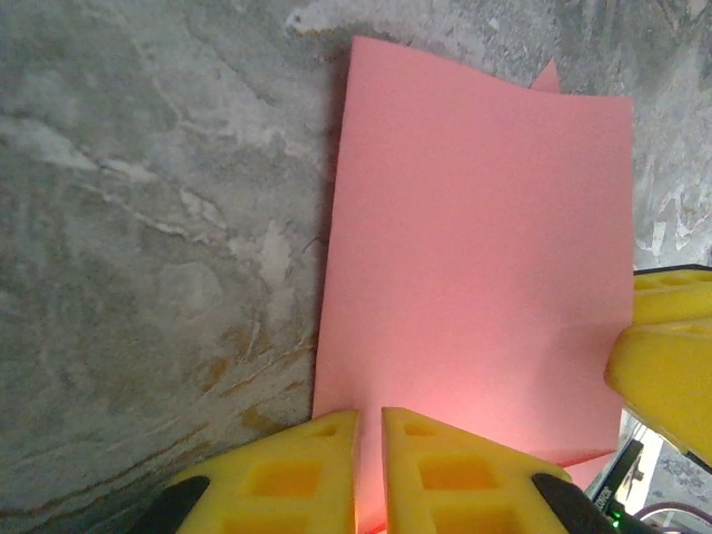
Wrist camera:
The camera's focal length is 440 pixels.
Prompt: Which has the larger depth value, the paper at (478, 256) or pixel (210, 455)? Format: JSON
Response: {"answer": "paper at (478, 256)"}

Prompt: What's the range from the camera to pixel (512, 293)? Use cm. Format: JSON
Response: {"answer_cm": 11.5}

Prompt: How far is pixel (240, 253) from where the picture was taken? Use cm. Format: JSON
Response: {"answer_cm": 6.4}

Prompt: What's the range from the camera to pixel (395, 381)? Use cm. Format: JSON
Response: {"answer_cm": 9.7}

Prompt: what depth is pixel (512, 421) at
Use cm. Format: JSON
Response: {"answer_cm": 12.9}

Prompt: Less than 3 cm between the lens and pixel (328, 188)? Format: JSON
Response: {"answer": false}

